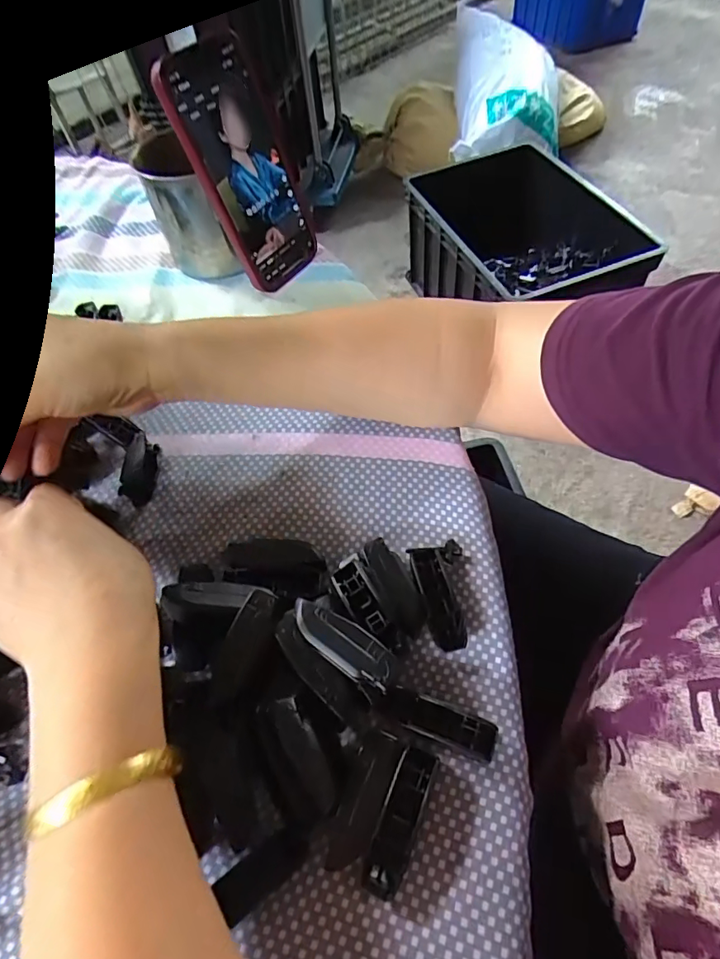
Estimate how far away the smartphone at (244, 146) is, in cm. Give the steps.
Edge pixels: (185, 47), (297, 275)
True span across the line of sight ≈ 19.3 cm
Span in the image = sqrt((297 - 185)^2 + (275 - 47)^2) = 254 px
Focal length ≈ 510 px
Distance = focal length * true span / span in the image = 510 * 19.3 / 254 = 38.8 cm
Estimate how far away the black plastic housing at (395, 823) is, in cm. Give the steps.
Edge pixels: (425, 751), (373, 895)
True span across the line of sight ≈ 6.7 cm
Span in the image = sqrt((425 - 373)^2 + (895 - 751)^2) = 153 px
Distance = focal length * true span / span in the image = 510 * 6.7 / 153 = 22.3 cm
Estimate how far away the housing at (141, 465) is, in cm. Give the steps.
Edge pixels: (147, 438), (133, 506)
True span across the line of sight ≈ 4.6 cm
Span in the image = sqrt((147 - 133)^2 + (506 - 438)^2) = 69 px
Distance = focal length * true span / span in the image = 510 * 4.6 / 69 = 34.0 cm
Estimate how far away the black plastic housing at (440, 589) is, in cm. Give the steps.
Edge pixels: (433, 547), (455, 651)
True span across the line of sight ≈ 5.7 cm
Span in the image = sqrt((455 - 433)^2 + (651 - 547)^2) = 106 px
Distance = focal length * true span / span in the image = 510 * 5.7 / 106 = 27.4 cm
